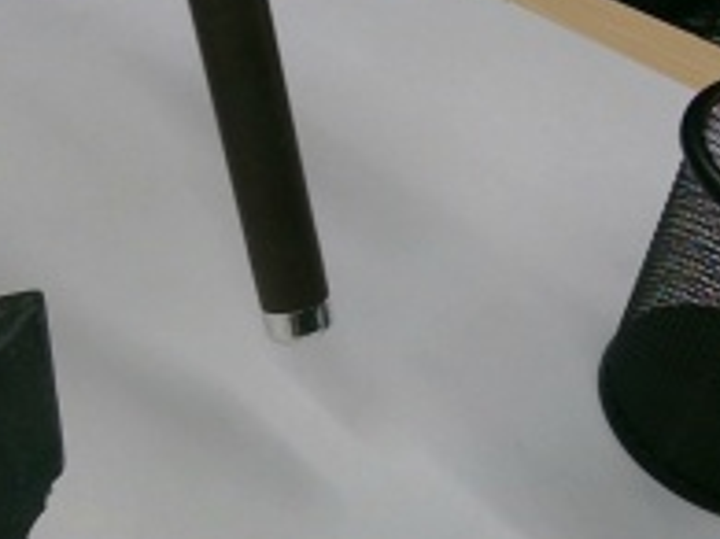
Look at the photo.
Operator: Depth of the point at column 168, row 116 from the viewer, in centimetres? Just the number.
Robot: 36.2
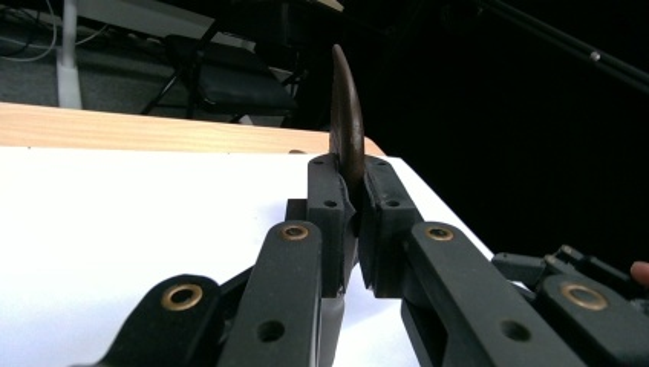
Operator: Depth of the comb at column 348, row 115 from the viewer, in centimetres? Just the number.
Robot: 9.9
